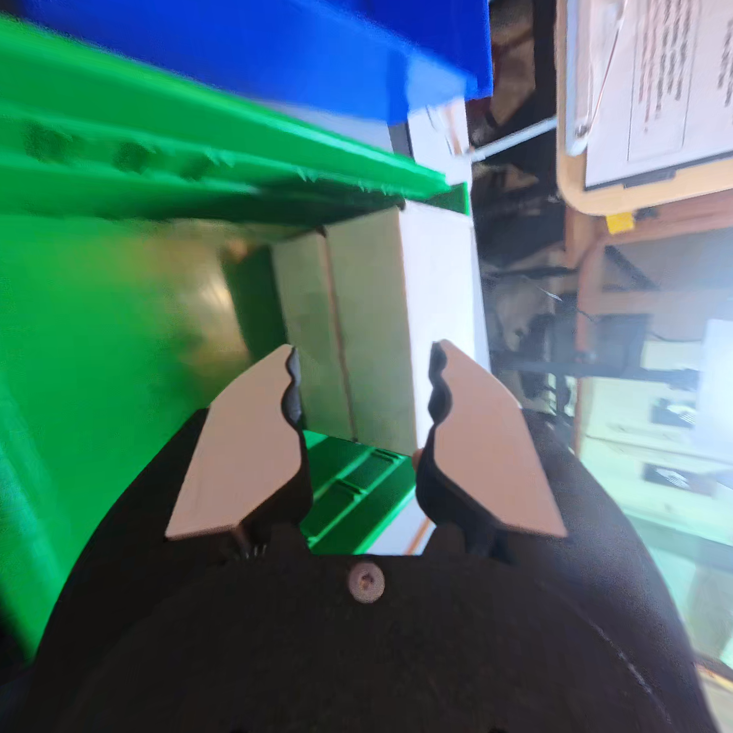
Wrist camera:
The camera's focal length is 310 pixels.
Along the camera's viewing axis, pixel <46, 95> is 82 millimetres out.
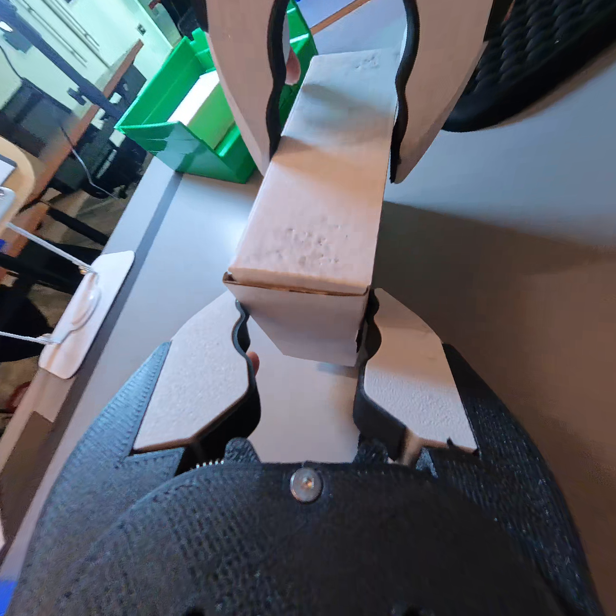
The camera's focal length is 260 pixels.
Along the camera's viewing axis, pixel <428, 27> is 84 millimetres out.
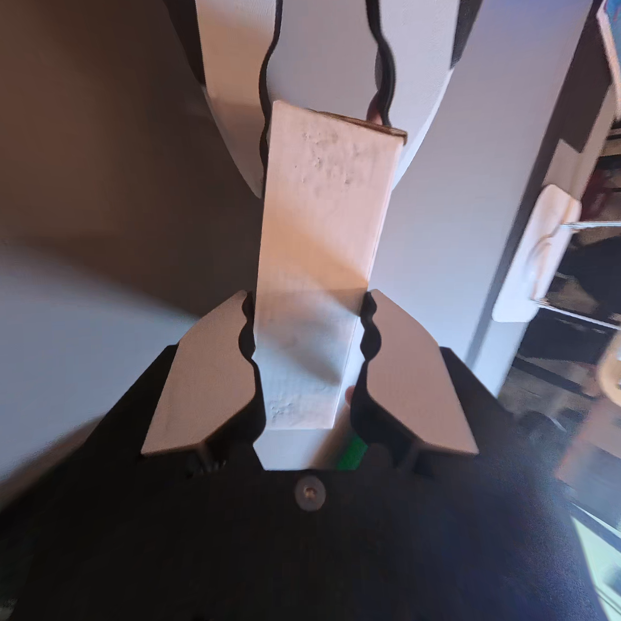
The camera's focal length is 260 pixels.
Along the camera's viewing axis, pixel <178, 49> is 154 millimetres out.
